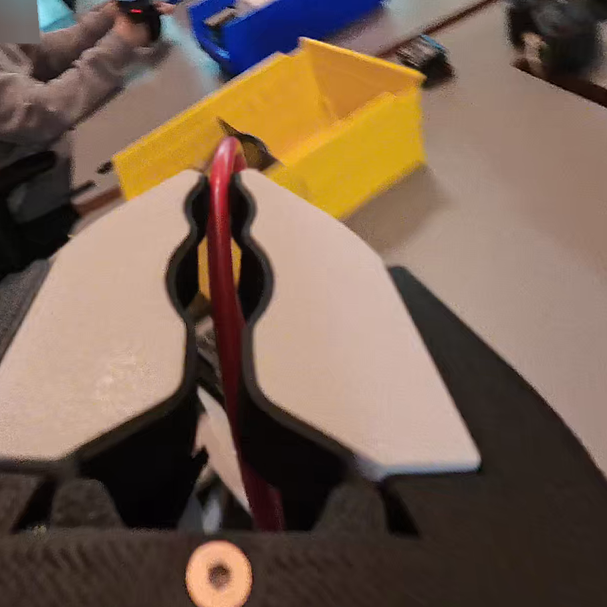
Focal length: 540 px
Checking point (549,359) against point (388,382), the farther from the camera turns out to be point (549,359).
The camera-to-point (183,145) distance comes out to 24.2 inches.
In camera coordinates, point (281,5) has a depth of 29.5 inches.
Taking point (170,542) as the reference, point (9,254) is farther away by 40.5 inches.
